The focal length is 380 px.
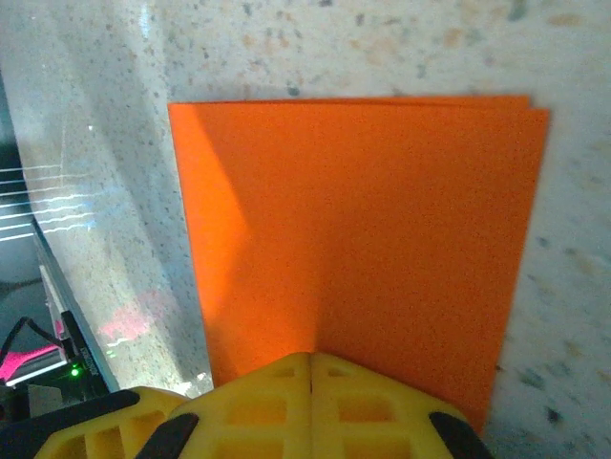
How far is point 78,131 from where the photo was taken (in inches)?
9.06

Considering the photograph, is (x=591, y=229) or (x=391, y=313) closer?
(x=591, y=229)

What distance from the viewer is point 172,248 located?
0.153m

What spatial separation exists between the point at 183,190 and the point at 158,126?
0.031 metres

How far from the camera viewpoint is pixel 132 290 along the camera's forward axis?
0.709 ft

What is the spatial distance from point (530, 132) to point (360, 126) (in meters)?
0.028

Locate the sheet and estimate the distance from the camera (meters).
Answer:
(363, 229), 0.073 meters

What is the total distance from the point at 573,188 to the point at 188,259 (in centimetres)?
12.6

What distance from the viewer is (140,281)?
0.652 feet

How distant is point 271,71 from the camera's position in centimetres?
8.4

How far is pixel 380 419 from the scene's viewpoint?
71 millimetres

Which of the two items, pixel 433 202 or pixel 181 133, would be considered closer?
pixel 433 202

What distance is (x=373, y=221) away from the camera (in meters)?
0.070

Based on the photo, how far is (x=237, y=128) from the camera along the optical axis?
95mm

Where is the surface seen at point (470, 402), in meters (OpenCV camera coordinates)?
(0.028, 0.029, 0.064)

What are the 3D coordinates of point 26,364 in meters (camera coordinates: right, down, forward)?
(-0.407, 0.190, 0.536)

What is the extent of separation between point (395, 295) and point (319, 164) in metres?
0.030

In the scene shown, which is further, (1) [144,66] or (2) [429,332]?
(1) [144,66]
